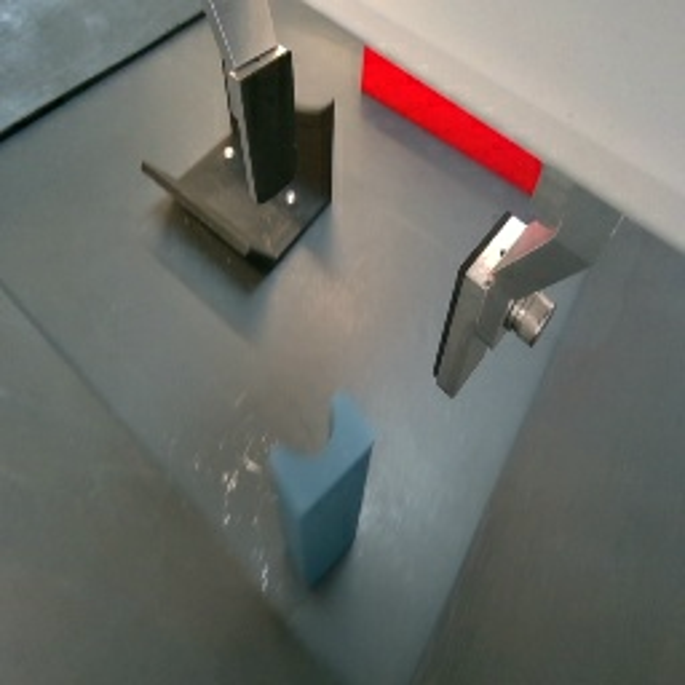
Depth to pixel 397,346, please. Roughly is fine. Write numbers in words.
thirty-one centimetres
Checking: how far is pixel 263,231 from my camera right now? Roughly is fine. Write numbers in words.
thirty-five centimetres
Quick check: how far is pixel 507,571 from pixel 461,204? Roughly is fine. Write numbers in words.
twenty-five centimetres
